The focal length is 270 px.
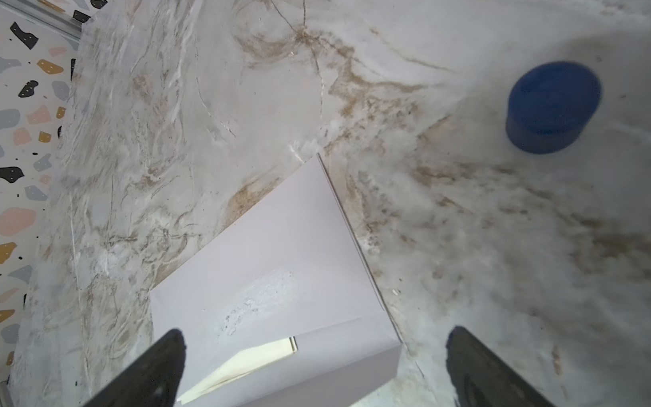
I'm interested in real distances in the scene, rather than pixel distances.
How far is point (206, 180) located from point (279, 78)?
10.8 cm

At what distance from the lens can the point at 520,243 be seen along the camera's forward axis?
0.114 metres

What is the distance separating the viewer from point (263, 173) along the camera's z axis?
7.88 inches

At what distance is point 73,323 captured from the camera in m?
0.370

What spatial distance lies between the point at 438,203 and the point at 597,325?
6.6 centimetres

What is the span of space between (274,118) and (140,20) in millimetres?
350

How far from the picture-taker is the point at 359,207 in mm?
155

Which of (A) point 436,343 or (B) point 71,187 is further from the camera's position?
(B) point 71,187

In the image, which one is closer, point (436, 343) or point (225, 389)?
point (436, 343)

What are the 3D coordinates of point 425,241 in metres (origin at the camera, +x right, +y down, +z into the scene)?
(0.048, 0.017, 0.134)

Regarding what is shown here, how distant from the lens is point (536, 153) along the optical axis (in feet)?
0.373

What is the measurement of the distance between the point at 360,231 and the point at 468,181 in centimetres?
5.9

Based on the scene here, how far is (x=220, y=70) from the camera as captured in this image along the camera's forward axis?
0.247 metres

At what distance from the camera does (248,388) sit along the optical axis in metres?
0.185

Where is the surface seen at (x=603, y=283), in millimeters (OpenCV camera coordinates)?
(99, 26, 101)

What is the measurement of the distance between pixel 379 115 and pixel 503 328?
0.111 metres

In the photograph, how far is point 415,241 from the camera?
137mm

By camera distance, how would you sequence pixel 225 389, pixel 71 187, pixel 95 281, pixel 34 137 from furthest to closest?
pixel 34 137 > pixel 71 187 > pixel 95 281 > pixel 225 389

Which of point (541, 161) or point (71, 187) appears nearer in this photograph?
point (541, 161)

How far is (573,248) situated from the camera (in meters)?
0.106

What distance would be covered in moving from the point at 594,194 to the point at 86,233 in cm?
53.2

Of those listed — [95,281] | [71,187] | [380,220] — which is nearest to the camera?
[380,220]

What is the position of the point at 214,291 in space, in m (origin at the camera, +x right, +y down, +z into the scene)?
(-0.088, 0.064, 0.214)
